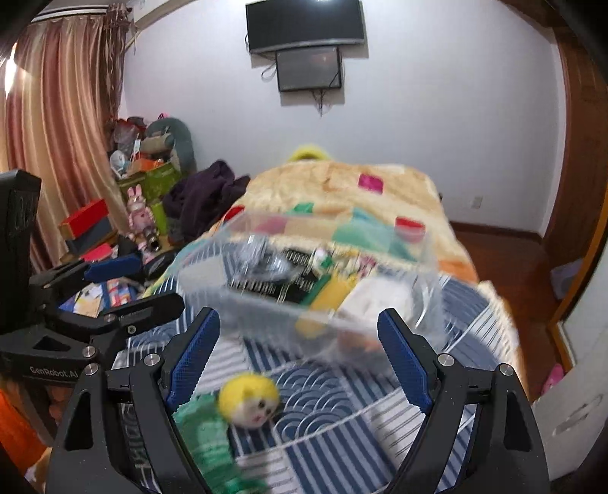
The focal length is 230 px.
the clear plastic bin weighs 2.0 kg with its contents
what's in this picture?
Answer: A black gripper with blue pads reaches over a bed holding a clear plastic bin of assorted items, a yellow toy with a face and a green cloth, in a room with screens on the wall and striped curtains.
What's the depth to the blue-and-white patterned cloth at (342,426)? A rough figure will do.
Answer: It's 6 inches away.
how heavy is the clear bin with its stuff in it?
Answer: The clear bin weighs 2.0 kg with its contents.
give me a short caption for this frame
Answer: Gripper over a cluttered bed
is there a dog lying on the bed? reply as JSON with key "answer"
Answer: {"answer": "no"}
